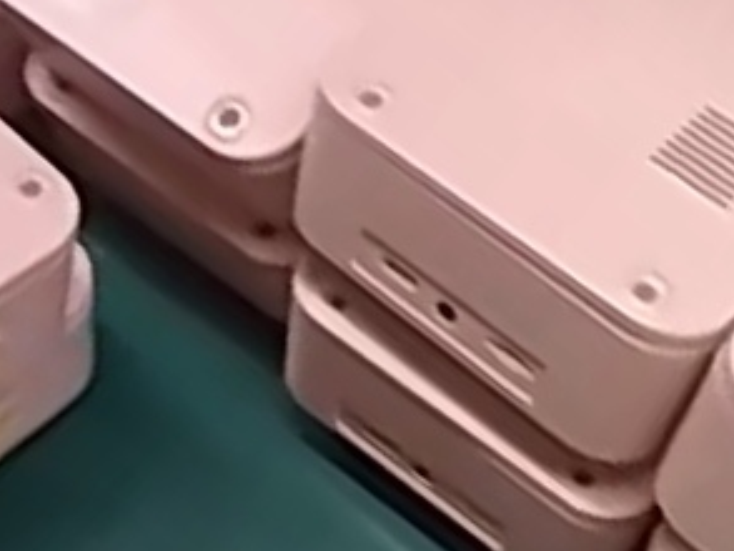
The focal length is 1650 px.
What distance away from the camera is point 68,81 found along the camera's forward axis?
420 millimetres

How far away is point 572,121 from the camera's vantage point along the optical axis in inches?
13.16

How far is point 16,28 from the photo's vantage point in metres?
0.41

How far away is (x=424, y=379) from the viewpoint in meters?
0.37

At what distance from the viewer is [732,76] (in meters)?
0.35

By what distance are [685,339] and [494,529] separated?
0.10m

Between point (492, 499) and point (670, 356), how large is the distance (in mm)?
90

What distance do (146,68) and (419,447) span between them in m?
0.11

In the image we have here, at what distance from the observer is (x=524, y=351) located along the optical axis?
33.0 centimetres

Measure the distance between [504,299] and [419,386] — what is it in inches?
2.08

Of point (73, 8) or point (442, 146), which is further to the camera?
point (73, 8)

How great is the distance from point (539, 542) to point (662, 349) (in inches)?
3.62

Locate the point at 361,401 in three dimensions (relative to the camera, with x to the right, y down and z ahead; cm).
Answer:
(-0.1, 3.0, 39.1)

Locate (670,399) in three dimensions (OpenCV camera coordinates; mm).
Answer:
(58, 24, 315)

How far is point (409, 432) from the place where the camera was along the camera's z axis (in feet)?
1.26

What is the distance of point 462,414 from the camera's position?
36.7cm

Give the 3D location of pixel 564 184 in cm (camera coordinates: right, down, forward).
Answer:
(3.9, -1.8, 32.4)

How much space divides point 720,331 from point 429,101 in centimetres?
7.6

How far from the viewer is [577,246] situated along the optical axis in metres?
0.31
